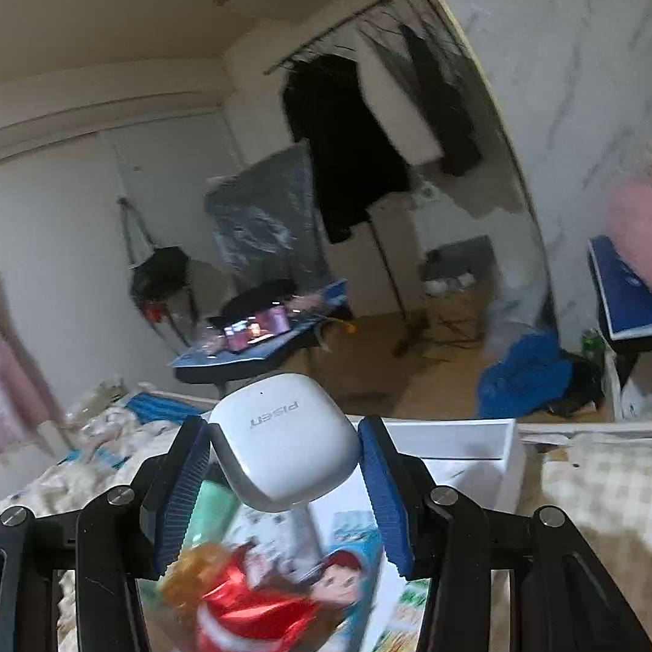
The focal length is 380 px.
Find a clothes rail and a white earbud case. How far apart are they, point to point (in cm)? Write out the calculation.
Clothes rail: pixel (367, 13), depth ≈ 108.0 cm
White earbud case: pixel (286, 452), depth ≈ 10.8 cm
Difference in the image plane ≈ 133.5 cm
Depth difference = 108.0 − 10.8 = 97.2 cm
Distance = √(difference in the image plane² + depth difference²) = √(133.5² + 97.2²) = 165.1 cm
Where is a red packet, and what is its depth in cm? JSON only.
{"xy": [255, 610], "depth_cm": 14.9}
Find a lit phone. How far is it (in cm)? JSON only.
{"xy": [255, 330], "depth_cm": 92.3}
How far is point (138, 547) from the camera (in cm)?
6.6
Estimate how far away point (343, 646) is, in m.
0.138
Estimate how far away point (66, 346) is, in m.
1.411
